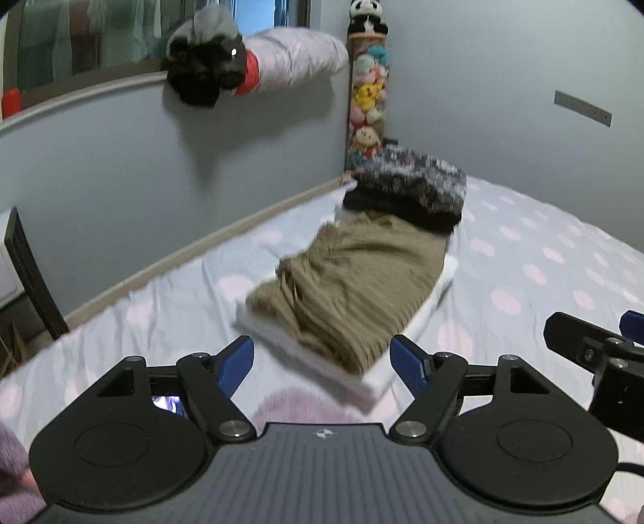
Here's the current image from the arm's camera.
Question: The spot at pixel (261, 233) further away than the spot at pixel (452, 61)? Reply YES or NO.
Answer: NO.

Question: Taking the spot at pixel (261, 52) as the closer one, how much farther is the spot at pixel (411, 108)? (in m) Number only.
Answer: 0.83

Question: In this image, which is closer: the spot at pixel (303, 350) or the spot at pixel (285, 161)?
Answer: spot at pixel (303, 350)

Question: Depth to the spot at pixel (372, 39), please. (in m) Number only.
Answer: 1.66

Question: Roughly how far is the spot at pixel (372, 39) from the spot at pixel (261, 233) in the actual scene? (in m) Number only.
Answer: 1.93

Question: Based on this photo, what's the distance between the spot at pixel (261, 52) and the spot at pixel (452, 61)? (in m) Number only.
Answer: 1.33

